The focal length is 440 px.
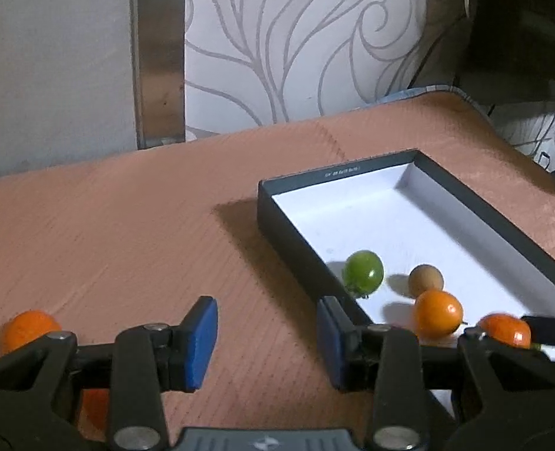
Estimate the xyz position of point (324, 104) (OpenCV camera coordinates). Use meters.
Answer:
(0.075, -0.190, 0.673)

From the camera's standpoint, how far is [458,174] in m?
0.467

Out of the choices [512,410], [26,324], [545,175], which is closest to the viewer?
[512,410]

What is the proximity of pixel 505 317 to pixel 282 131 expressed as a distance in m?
0.343

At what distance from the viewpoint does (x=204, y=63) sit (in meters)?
0.543

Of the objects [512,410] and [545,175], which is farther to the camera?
[545,175]

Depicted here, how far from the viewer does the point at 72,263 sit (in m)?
0.308

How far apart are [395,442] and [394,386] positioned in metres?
0.019

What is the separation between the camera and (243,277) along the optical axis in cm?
31.7

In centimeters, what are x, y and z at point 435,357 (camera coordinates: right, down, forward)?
(3.8, 3.2, 9.7)

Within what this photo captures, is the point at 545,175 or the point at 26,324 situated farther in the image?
the point at 545,175

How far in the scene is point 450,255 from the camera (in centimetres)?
35.4

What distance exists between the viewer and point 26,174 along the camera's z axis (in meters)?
0.394

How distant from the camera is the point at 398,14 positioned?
2.058 feet

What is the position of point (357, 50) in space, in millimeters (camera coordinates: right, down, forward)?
(126, -270, 638)

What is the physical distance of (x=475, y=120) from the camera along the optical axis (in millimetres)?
611

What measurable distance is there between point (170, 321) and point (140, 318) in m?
0.021

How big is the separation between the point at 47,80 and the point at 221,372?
0.362m

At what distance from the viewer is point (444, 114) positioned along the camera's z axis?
61.3cm

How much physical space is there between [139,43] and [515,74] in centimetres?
64.4

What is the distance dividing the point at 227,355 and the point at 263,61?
1.454 ft

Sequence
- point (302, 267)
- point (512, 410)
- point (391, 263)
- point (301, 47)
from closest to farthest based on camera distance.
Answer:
point (512, 410), point (302, 267), point (391, 263), point (301, 47)

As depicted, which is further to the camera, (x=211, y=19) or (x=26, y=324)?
(x=211, y=19)
